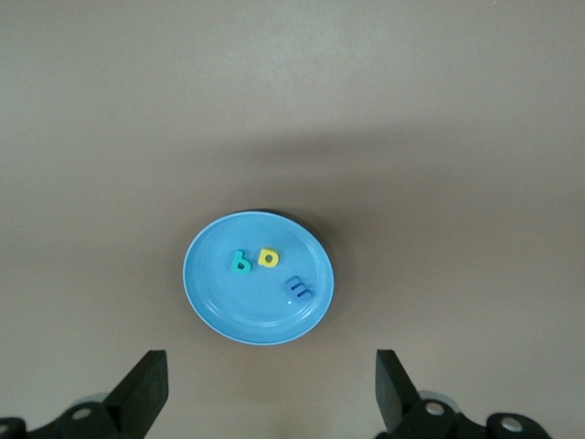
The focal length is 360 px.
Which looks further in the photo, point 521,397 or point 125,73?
point 521,397

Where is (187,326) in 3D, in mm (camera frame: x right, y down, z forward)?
(-159, 151, 522)

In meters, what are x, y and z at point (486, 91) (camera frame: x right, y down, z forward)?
(0.213, -0.148, 0.392)

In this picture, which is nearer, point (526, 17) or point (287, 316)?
point (526, 17)

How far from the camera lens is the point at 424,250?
0.46 meters

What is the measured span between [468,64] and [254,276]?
0.36 metres

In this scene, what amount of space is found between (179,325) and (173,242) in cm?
13.3

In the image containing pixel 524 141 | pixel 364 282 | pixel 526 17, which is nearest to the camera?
pixel 526 17

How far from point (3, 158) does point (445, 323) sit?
2.054 feet

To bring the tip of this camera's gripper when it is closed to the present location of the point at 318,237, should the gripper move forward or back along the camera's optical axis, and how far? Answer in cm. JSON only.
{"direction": "forward", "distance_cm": 29.9}

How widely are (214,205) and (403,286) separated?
0.28 metres

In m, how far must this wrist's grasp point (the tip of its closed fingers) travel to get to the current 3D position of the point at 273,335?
0.35

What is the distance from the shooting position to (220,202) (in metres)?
0.45

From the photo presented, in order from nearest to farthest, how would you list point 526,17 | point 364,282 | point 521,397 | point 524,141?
point 526,17 < point 524,141 < point 364,282 < point 521,397

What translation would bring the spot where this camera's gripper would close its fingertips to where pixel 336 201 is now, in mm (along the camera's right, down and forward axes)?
(62, -90, 281)

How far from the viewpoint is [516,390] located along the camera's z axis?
1.754ft

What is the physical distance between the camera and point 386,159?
423 millimetres

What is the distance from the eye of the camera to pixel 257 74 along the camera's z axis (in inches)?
15.64

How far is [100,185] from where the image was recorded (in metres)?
0.45

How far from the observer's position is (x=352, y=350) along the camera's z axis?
1.718 feet

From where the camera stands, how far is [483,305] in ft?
1.59

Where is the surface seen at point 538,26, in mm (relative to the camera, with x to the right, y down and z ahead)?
(255, -205, 368)

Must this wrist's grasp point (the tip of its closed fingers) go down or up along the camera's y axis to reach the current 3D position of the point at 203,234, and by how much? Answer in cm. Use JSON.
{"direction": "up", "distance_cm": 4.8}

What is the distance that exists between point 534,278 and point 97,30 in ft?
2.02

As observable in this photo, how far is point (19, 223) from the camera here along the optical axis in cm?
47.6

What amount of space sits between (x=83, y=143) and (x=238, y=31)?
9.16 inches

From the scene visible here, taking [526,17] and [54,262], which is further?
[54,262]
